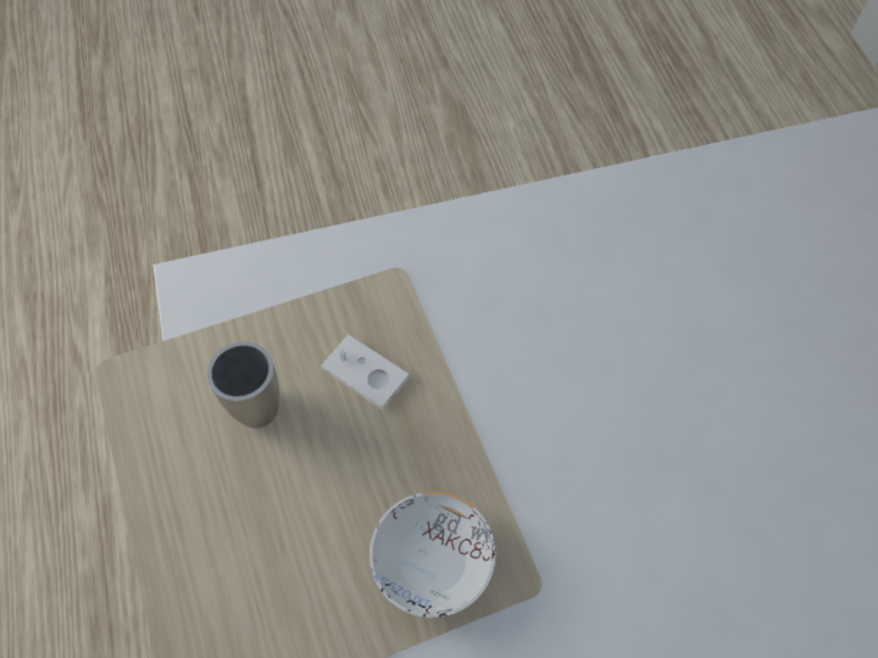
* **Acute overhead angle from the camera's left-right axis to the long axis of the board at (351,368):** 36 degrees
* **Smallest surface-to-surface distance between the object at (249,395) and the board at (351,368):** 4.9 cm
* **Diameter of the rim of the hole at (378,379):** 2.1 cm
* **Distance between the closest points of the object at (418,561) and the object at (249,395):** 13.9 cm
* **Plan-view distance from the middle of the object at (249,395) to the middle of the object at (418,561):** 21.7 cm
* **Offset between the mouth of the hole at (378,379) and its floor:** 0.7 cm
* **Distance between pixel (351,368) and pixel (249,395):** 12.2 cm
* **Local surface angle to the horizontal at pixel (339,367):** 2 degrees
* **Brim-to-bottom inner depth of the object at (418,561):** 2.2 cm
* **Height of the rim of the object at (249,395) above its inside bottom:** 7.8 cm
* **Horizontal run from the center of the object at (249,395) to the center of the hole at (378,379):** 11.6 cm
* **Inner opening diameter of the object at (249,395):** 4.9 cm
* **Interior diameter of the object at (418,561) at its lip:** 9.9 cm
